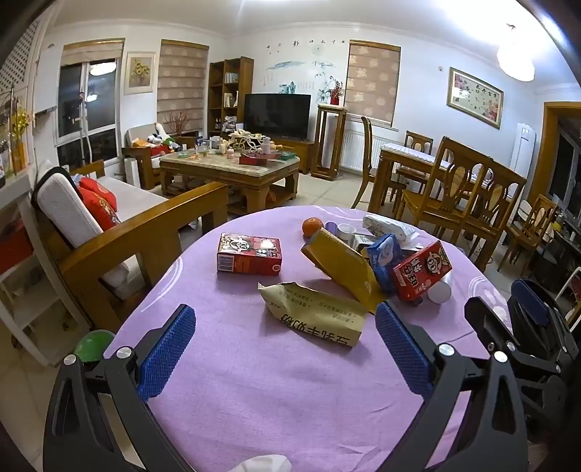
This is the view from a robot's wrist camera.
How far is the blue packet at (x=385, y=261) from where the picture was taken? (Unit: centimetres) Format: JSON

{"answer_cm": 29.4}

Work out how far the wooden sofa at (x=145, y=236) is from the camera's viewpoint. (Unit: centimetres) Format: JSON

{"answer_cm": 73.4}

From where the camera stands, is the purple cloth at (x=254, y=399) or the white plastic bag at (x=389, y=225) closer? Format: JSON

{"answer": "purple cloth"}

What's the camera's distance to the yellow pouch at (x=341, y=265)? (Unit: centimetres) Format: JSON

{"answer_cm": 29.0}

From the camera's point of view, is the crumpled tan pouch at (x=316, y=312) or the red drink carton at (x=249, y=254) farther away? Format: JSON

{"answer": "red drink carton"}

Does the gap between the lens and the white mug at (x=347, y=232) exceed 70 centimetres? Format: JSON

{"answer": false}

